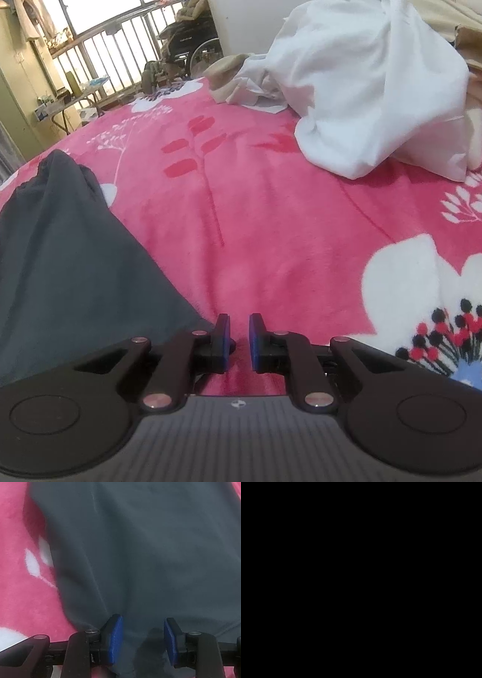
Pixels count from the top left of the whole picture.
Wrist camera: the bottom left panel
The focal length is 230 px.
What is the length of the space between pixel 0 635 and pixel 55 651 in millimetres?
52

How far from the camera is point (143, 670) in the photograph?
14.7 centimetres

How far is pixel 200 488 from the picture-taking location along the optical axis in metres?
0.26

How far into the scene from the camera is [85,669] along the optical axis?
76 mm

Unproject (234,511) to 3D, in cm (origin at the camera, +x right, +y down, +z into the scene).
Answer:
(15.3, -9.1, 27.9)

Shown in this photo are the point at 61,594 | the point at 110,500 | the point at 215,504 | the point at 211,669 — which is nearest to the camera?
the point at 211,669

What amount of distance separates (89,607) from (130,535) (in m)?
0.06

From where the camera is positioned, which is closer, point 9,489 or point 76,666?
point 76,666

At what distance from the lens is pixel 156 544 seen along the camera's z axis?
0.605 feet

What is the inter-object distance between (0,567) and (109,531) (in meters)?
0.08

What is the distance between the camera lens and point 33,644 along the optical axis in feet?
0.30

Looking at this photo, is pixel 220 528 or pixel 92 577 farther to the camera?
pixel 220 528

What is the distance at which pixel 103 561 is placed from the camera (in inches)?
6.33

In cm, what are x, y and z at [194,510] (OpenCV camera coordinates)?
(8.0, -7.5, 23.7)

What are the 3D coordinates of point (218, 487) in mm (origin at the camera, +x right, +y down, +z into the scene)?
(132, -127, 283)

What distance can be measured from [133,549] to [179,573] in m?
0.04

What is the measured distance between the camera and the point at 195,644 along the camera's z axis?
3.99 inches

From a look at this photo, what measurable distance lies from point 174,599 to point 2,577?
0.412 feet

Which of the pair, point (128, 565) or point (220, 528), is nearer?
point (128, 565)

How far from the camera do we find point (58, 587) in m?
0.15

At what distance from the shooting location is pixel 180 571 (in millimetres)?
190

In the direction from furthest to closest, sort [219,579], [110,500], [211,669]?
[219,579] → [110,500] → [211,669]

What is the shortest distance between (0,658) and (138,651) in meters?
0.10
